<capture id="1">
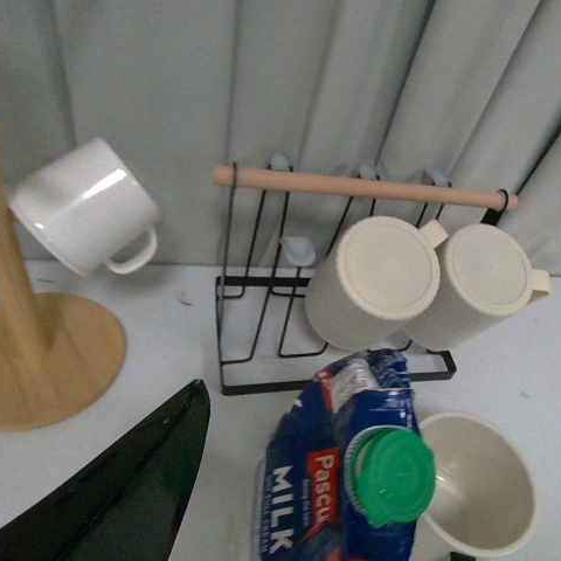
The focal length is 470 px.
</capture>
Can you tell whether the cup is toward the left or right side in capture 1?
Left
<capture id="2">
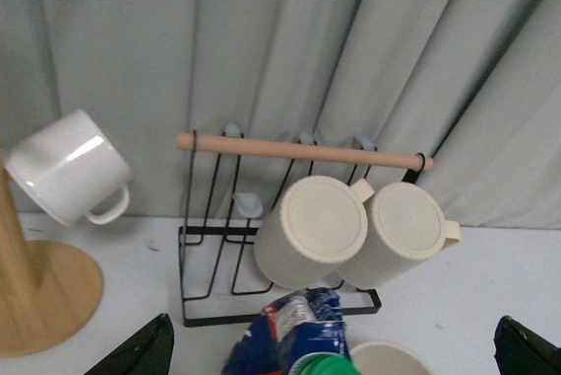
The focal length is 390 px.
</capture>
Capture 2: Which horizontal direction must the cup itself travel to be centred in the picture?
Right
